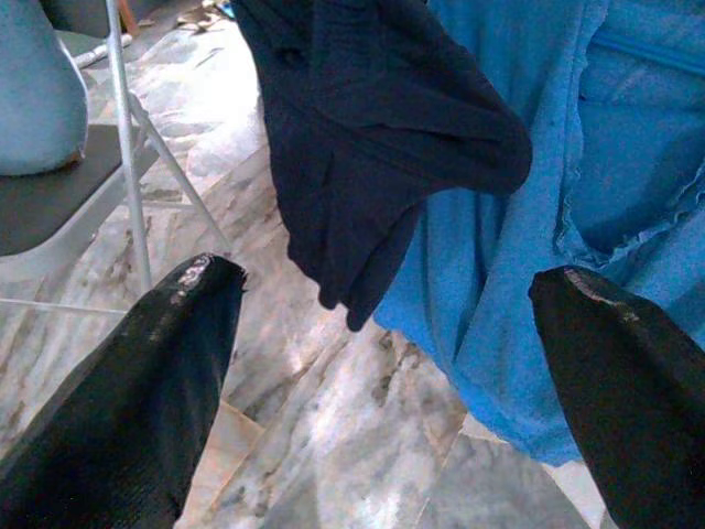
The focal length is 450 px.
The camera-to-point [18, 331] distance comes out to 1.019m.
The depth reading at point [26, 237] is 0.612m.
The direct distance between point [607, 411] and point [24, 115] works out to 0.828m.
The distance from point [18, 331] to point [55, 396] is 1.214m.
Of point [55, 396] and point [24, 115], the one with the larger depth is point [24, 115].
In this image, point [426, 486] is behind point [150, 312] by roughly 0.706m.
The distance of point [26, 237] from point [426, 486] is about 0.736m.
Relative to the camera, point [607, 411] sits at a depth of 0.074m.
